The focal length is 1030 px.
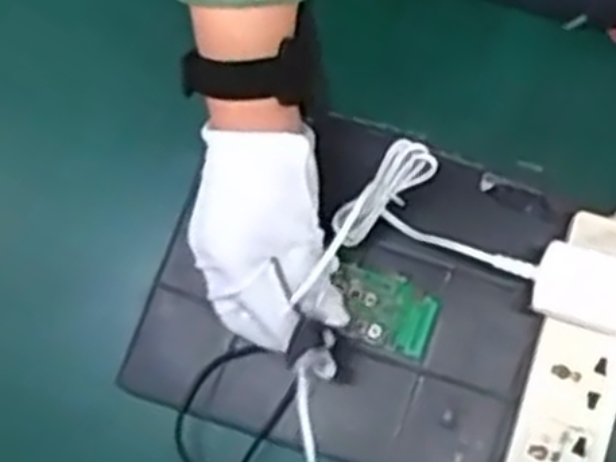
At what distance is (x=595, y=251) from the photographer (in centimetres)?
56.9

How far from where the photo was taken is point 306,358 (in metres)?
0.536

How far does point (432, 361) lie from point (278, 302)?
0.114m

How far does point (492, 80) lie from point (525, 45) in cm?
3.1

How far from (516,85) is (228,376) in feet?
0.832

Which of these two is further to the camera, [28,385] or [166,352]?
[28,385]

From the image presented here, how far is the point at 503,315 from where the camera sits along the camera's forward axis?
0.614 metres

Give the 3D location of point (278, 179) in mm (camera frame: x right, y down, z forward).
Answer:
(-14, -26, 535)

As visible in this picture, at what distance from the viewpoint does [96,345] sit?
0.717 m

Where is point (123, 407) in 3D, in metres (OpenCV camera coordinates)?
(-0.116, 0.113, 0.707)

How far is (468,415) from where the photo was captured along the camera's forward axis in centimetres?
60.3

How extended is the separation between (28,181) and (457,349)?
0.305 meters

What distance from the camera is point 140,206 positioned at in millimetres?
725

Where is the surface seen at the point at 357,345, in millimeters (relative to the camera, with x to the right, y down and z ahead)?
(31, 66, 613)

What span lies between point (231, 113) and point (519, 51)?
22.0 cm

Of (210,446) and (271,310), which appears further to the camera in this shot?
(210,446)

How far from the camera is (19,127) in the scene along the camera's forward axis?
0.713 meters

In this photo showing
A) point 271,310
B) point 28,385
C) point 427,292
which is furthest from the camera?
point 28,385

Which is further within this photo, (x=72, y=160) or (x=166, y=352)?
(x=72, y=160)

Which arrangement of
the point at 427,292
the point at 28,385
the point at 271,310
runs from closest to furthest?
the point at 271,310 → the point at 427,292 → the point at 28,385

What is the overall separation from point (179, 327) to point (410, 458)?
154mm

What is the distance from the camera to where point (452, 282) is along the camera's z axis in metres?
0.618

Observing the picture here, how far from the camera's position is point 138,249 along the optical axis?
2.385 feet
